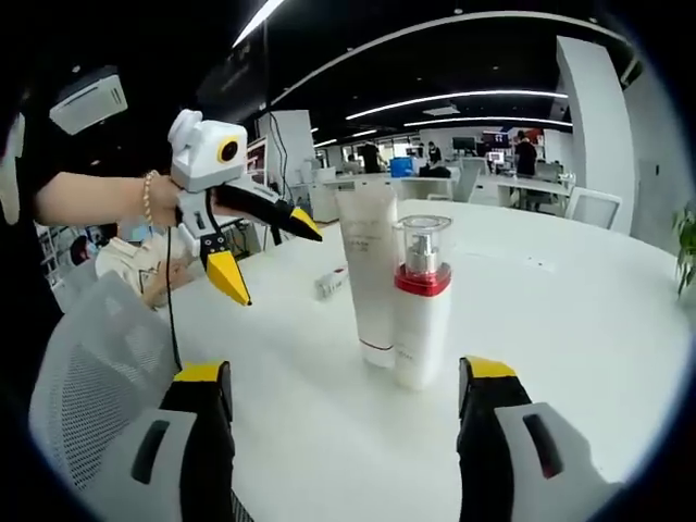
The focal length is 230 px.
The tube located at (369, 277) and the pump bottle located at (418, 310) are 2.2 inches apart.
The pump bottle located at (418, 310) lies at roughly 6.2 inches from the camera.
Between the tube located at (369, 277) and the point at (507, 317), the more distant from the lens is the point at (507, 317).
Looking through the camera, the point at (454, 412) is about 6.5 inches away.
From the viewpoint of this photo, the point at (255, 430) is 6.8 inches away.
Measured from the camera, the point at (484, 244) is 20.1 inches away.
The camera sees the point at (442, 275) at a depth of 6.1 inches.
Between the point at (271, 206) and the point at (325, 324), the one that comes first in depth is the point at (271, 206).
